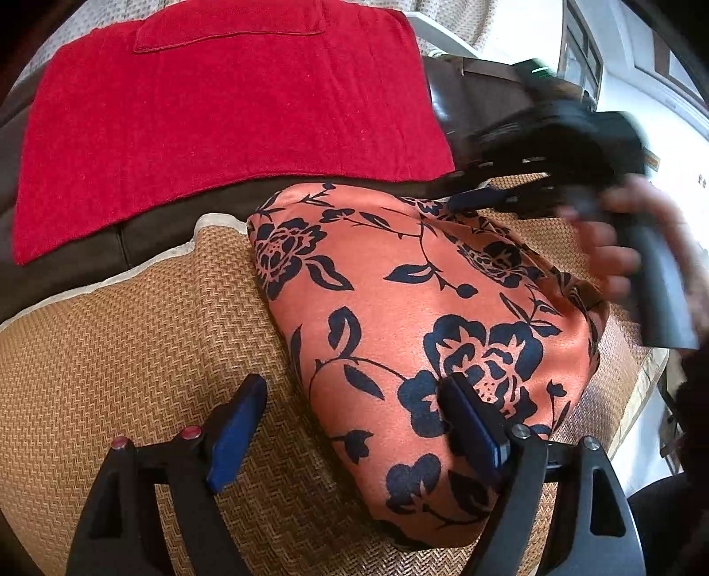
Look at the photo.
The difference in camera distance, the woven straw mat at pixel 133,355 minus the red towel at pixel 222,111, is -15.5cm.
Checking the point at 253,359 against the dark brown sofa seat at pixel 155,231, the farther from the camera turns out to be the dark brown sofa seat at pixel 155,231.
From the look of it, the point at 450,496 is 7.8cm from the camera.
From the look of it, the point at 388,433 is 9.5cm from the camera.
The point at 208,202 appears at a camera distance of 35.2cm.
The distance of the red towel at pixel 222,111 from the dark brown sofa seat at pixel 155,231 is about 21.7cm.
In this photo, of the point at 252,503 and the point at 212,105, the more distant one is the point at 212,105.
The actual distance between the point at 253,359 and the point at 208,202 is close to 30.6cm.
